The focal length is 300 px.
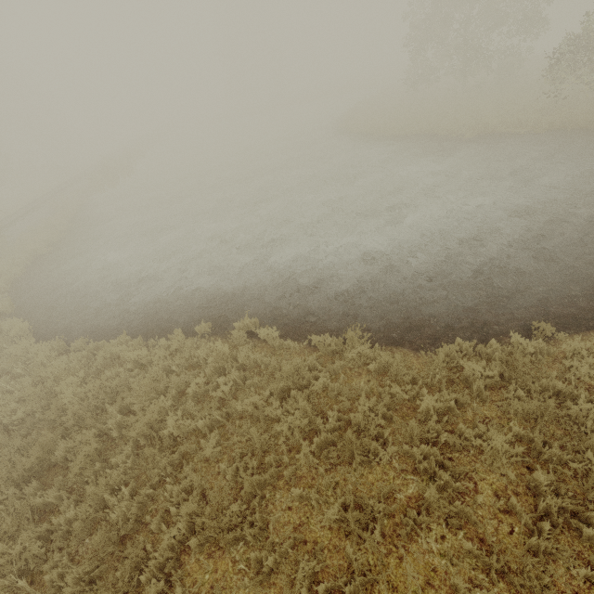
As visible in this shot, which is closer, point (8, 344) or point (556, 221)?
point (556, 221)

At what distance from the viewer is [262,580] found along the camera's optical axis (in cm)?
374

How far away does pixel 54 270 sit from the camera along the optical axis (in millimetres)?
14180

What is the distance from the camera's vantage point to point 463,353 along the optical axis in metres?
5.50

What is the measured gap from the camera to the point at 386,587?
11.3 ft

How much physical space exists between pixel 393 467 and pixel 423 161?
1501cm

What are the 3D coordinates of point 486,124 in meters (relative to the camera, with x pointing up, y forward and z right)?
(9.26, 15.98, 10.21)

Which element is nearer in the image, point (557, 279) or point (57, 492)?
point (57, 492)

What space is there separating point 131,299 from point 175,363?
187 inches

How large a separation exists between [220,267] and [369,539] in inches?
357

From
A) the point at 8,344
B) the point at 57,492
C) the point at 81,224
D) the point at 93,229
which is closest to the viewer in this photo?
the point at 57,492

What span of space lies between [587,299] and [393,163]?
1195 centimetres

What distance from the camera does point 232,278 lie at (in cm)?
1005

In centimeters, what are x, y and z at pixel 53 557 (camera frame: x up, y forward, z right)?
(-384, 438, -359)

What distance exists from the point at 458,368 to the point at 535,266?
156 inches

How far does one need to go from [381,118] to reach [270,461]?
25.4m

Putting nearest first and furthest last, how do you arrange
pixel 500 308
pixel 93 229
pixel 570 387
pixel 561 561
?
pixel 561 561 → pixel 570 387 → pixel 500 308 → pixel 93 229

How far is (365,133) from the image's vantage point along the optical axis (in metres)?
22.5

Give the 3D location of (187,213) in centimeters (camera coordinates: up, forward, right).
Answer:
(470, 1680, -622)

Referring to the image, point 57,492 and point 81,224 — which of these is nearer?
point 57,492
